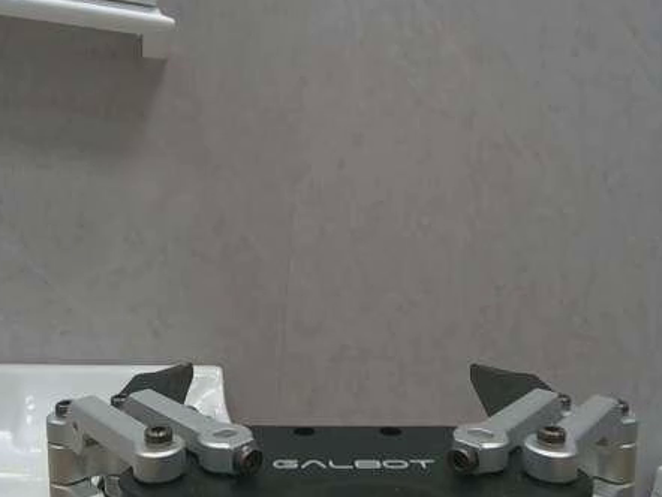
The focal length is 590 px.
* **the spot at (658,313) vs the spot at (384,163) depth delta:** 0.14 metres
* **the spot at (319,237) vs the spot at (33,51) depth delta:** 0.12 metres
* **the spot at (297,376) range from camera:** 0.75 metres
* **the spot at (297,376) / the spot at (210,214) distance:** 0.24 metres
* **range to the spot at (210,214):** 0.70 metres
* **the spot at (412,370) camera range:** 0.80 metres
